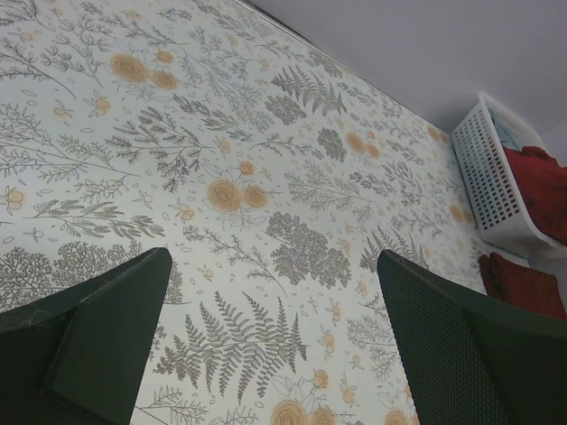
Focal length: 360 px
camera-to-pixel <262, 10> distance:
63.9 cm
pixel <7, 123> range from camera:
29.7 cm
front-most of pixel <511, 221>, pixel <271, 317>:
pixel <271, 317>
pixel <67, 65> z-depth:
35.3 cm
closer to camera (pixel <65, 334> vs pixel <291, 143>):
pixel <65, 334>
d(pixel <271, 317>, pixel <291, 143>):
24.4 cm
